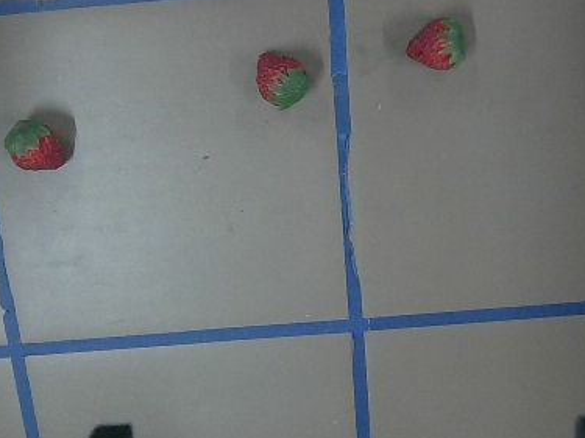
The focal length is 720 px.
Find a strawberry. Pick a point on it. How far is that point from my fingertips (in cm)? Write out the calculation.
Where the fingertips would meet: pixel (350, 437), depth ≈ 16.0 cm
Strawberry: pixel (437, 45), depth ≈ 43.6 cm
Ahead = object depth − fingertip depth = 43.6 − 16.0 = 27.6 cm
Right of the fingertips ≈ 7.4 cm
Down from the fingertips ≈ -13.7 cm
Distance = √(ahead² + right² + down²) = √(27.6² + 7.4² + (-13.7)²) = 31.7 cm
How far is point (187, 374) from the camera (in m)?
0.522
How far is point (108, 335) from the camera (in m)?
0.516
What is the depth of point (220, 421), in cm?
53.1
